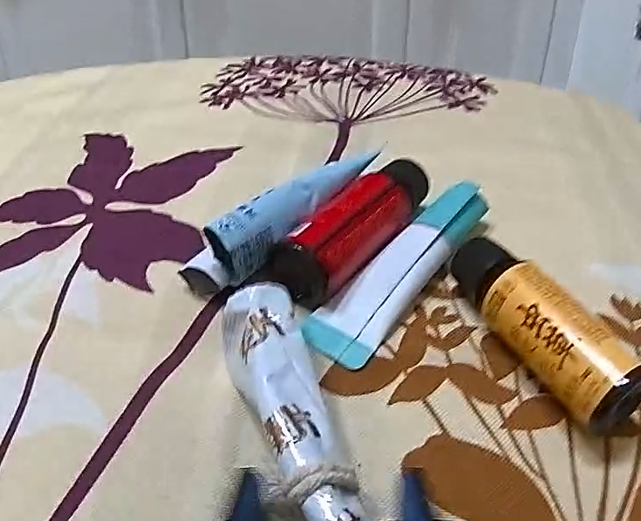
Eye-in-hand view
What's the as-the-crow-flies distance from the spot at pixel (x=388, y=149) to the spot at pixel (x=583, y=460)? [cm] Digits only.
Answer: 16.4
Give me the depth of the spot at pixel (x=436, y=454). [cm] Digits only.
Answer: 13.0
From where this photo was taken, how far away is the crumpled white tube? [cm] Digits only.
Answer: 12.4
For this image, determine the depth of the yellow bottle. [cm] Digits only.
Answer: 13.2
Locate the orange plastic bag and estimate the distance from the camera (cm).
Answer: Not in the image
